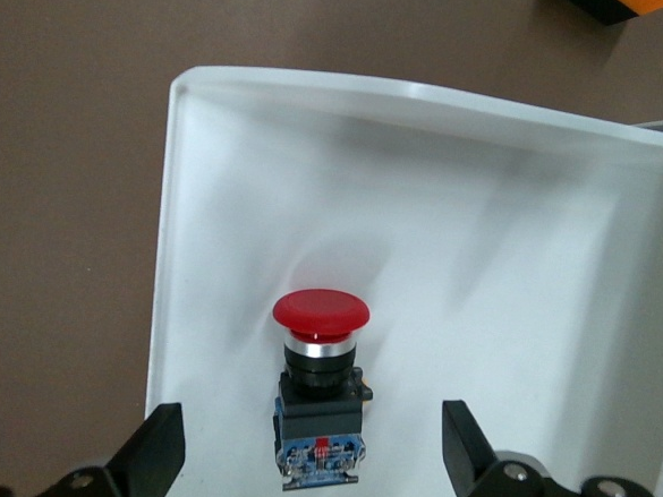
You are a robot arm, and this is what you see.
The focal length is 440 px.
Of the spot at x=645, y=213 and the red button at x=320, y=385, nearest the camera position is the red button at x=320, y=385.
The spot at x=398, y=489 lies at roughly 0.225m from the camera.
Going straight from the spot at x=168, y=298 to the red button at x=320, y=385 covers 0.072m.
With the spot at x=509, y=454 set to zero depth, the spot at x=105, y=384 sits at 0.108m.
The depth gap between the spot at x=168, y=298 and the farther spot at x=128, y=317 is 0.149m.
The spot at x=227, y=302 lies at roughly 0.188m from the camera.
